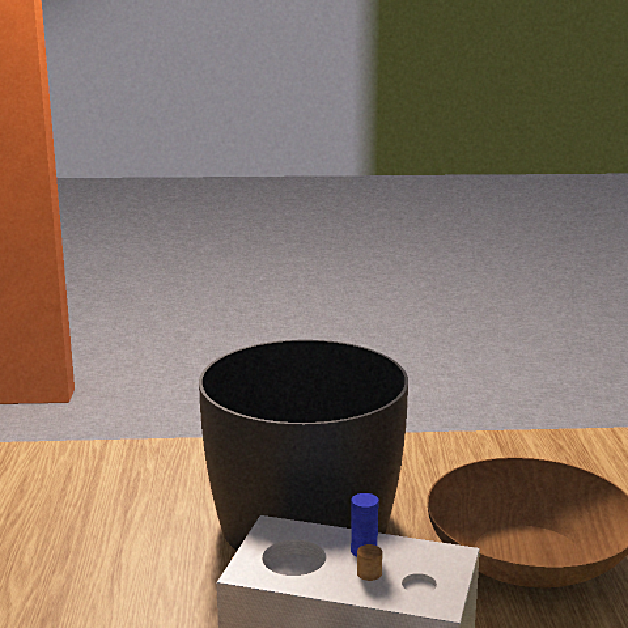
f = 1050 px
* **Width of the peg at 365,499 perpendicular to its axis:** 1.9 cm
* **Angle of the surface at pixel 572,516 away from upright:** 53°
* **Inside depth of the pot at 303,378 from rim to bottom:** 13.6 cm
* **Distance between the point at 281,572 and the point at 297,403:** 25.0 cm
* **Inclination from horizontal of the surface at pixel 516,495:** 42°
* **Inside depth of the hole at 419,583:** 0.5 cm
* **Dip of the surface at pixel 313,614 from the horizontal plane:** 90°
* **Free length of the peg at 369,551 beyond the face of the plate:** 1.8 cm
